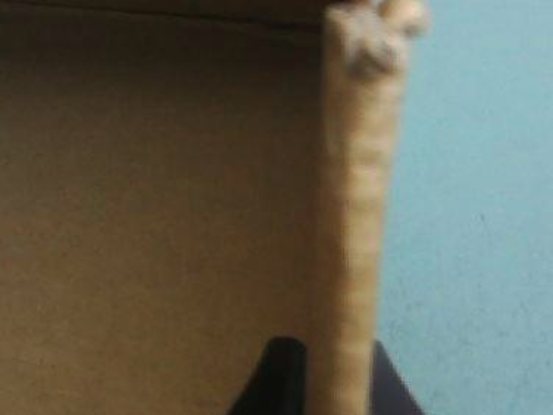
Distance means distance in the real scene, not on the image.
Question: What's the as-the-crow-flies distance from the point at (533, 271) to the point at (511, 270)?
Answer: about 1.2 cm

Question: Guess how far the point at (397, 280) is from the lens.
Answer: about 40.2 cm

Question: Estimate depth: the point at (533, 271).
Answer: about 39.7 cm

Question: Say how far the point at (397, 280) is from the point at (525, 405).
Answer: about 9.2 cm

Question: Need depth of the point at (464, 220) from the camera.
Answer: about 41.5 cm

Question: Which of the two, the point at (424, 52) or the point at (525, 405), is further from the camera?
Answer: the point at (424, 52)

